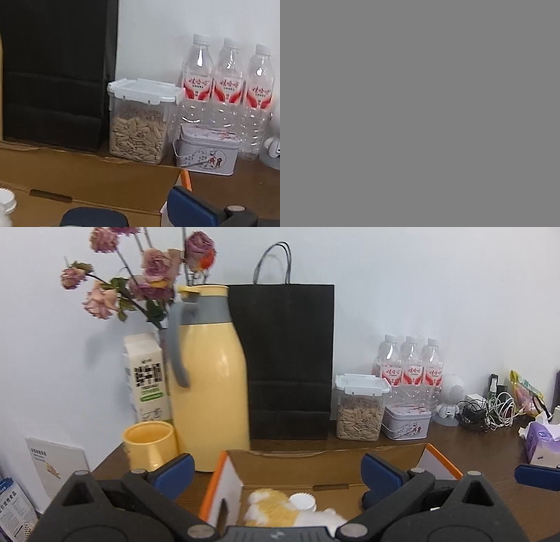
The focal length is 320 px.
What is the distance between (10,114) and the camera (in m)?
0.587

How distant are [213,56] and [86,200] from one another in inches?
15.14

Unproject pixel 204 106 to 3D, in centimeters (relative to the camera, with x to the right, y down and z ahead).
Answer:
(12.4, -1.2, 60.7)

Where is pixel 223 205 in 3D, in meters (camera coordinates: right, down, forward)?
(0.129, 0.134, 0.453)

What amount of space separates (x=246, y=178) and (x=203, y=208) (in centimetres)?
47.6

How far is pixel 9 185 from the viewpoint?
0.405m

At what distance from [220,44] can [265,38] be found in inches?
3.95

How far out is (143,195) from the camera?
39.6 centimetres

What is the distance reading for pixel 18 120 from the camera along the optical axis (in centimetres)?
58.8

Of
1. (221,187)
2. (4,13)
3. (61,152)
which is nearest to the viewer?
(61,152)

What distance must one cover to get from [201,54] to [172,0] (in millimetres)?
122

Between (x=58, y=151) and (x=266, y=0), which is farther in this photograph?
(x=266, y=0)

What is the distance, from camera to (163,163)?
22.27 inches

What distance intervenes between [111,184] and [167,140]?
19.2cm

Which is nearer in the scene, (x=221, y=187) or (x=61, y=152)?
(x=61, y=152)

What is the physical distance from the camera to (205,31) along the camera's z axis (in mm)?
624

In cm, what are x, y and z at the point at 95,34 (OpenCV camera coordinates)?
(-7.3, -13.5, 52.8)

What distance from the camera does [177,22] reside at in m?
0.625

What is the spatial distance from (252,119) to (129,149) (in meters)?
0.252

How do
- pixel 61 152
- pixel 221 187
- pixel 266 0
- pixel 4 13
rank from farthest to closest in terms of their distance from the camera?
1. pixel 266 0
2. pixel 4 13
3. pixel 221 187
4. pixel 61 152

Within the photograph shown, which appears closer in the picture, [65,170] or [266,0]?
[65,170]

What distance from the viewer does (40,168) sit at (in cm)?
39.7

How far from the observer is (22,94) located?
1.887 ft
